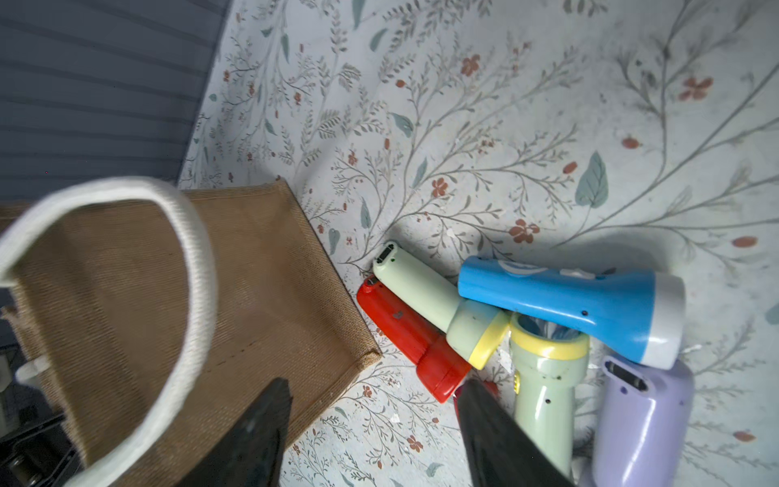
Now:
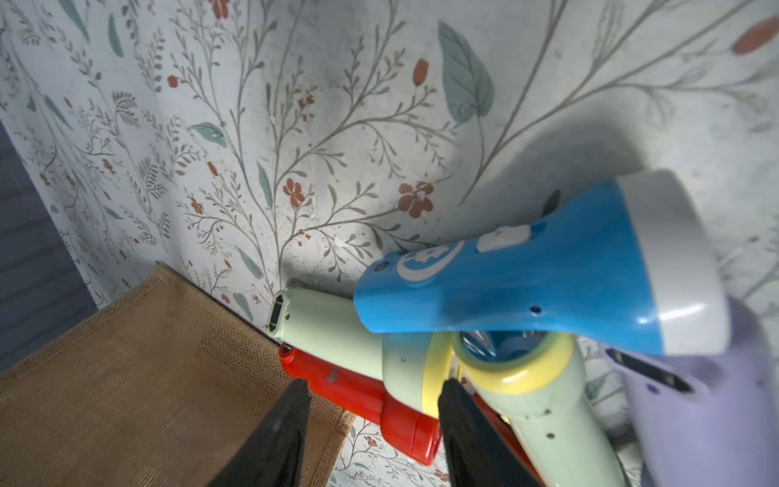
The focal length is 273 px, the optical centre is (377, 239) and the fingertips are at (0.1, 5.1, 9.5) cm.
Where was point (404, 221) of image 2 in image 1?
[507, 241]
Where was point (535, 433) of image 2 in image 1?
[541, 393]
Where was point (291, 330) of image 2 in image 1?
[389, 270]
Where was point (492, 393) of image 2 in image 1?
[530, 353]
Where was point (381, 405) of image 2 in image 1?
[424, 350]
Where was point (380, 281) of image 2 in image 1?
[486, 264]
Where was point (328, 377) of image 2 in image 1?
[393, 314]
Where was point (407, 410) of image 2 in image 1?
[449, 359]
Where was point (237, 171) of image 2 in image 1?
[405, 154]
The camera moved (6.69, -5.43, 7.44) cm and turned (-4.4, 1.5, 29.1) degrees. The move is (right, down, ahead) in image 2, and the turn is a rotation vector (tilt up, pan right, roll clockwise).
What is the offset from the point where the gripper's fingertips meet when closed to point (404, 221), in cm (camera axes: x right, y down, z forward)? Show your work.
Same point in image 1: (507, 241)
Lens distortion: small
Without the rotation = (507, 241) rotated by (4.4, -1.5, -29.1) degrees = (479, 159)
Disparity in x = 479 − 404 = 75 px
Pixels from centre = 479 − 377 = 102 px
Depth = (focal length × move right − pixels from centre × move ahead) ÷ disparity = (273 × 6.69 − 102 × 7.44) ÷ 75 = (1826.37 − 758.88) ÷ 75 = 1067.49 ÷ 75 = 14.2 cm
Right of the camera = (x − centre x) × depth ÷ focal length = (404 − 377) × 14.2 ÷ 273 = 1.4 cm
Down from the camera = (y − centre y) × depth ÷ focal length = (221 − 239) × 14.2 ÷ 273 = -0.9 cm
From the fingertips = (right, down, depth) − fingertips = (1.4, -0.9, 14.2) − (0.1, 5.1, 9.5) = (1.3, -6.0, 4.7) cm
If I closed now, would that point be between the fingertips? no
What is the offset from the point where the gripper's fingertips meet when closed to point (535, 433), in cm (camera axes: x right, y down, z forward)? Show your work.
Same point in image 1: (541, 393)
Lens distortion: small
Without the rotation = (541, 393) rotated by (4.4, -1.5, -29.1) degrees = (574, 273)
Disparity in y = 273 − 433 = -160 px
Pixels from centre = 273 − 239 = 34 px
Depth = (focal length × move down − pixels from centre × move ahead) ÷ disparity = (273 × (-5.43) − 34 × 7.44) ÷ (-160) = (-1482.39 − 252.96) ÷ (-160) = -1735.35 ÷ (-160) = 10.8 cm
Right of the camera ≈ 6.3 cm
Down from the camera ≈ 7.2 cm
From the fingertips = (right, down, depth) − fingertips = (6.3, 7.2, 10.8) − (0.1, 5.1, 9.5) = (6.2, 2.1, 1.3) cm
If I closed now, would that point be between the fingertips? no
